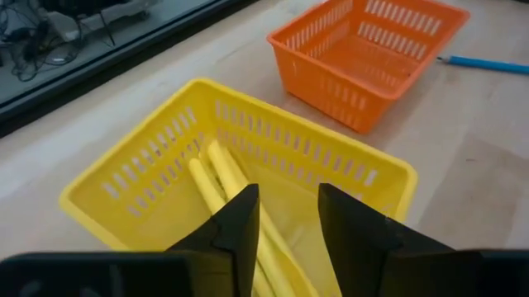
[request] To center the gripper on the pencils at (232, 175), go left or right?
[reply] left
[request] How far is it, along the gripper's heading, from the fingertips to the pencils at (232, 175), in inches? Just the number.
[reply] 2.7
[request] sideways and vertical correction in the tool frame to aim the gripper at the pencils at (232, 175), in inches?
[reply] left: 1.3, down: 0.9
